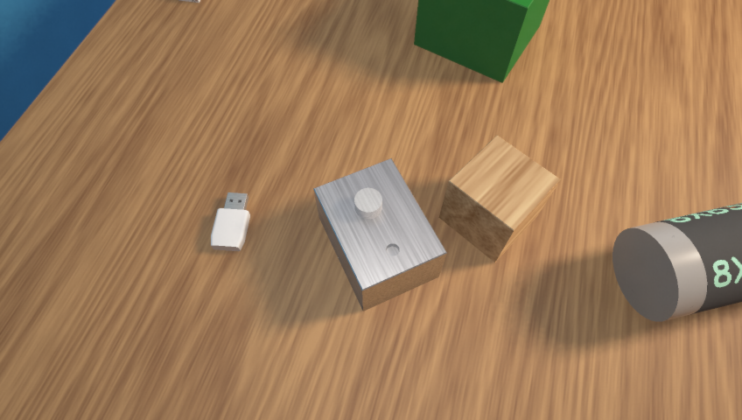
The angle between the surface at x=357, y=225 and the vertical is 90°.
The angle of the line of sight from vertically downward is 28°.
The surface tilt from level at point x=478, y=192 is 0°.
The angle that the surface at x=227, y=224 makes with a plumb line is 90°.
